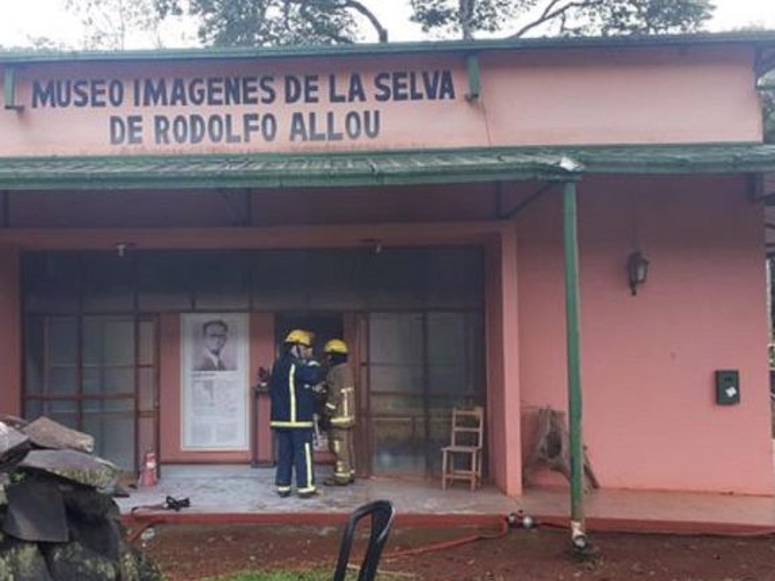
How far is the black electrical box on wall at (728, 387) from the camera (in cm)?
844.5
